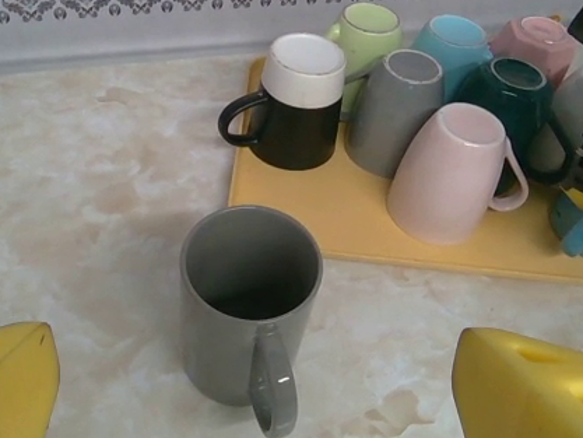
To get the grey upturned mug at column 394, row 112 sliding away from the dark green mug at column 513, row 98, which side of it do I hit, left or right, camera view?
right
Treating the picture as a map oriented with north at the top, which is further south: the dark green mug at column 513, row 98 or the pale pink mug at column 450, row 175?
the pale pink mug
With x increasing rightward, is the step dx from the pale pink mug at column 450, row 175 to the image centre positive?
no
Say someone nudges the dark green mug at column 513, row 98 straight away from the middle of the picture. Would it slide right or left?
right
